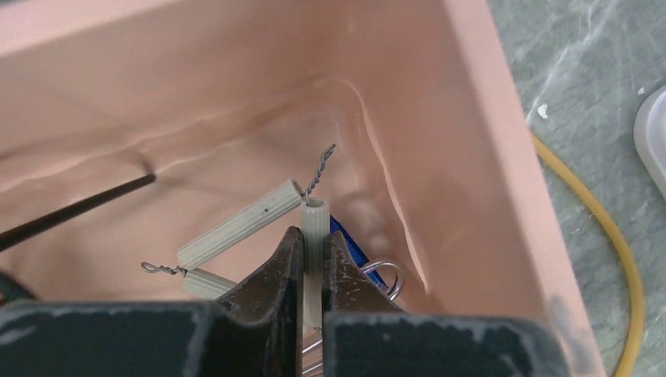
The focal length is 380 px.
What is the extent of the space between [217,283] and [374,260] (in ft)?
0.343

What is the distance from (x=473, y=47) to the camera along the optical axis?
0.101m

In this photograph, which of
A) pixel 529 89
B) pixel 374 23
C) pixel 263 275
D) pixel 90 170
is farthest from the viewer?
pixel 529 89

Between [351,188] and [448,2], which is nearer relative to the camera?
[448,2]

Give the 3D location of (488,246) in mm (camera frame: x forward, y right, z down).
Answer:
(124, 51, 19)

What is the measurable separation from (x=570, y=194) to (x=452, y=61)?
0.678 ft

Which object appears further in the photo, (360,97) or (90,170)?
(90,170)

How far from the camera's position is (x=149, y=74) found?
0.135 metres

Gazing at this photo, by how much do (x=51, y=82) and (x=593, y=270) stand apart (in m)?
0.320

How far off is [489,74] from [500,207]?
1.47 inches

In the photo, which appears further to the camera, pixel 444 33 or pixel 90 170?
pixel 90 170

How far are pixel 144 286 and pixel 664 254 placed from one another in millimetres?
357

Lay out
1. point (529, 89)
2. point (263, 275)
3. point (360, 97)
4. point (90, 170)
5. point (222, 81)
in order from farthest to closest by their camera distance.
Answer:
point (529, 89)
point (90, 170)
point (360, 97)
point (222, 81)
point (263, 275)

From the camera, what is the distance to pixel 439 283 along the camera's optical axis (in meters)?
0.186

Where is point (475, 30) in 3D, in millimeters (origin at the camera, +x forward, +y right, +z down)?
(101, 38, -42)

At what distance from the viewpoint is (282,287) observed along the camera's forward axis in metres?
0.088

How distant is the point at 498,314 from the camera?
0.134 metres

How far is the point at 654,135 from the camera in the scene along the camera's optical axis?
25.4 centimetres

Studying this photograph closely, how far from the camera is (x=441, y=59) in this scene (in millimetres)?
110

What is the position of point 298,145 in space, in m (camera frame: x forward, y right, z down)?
(0.236, -0.021, -0.027)

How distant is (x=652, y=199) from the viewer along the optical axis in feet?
0.875

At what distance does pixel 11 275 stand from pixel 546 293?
0.925 ft

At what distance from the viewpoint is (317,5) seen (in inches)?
4.94
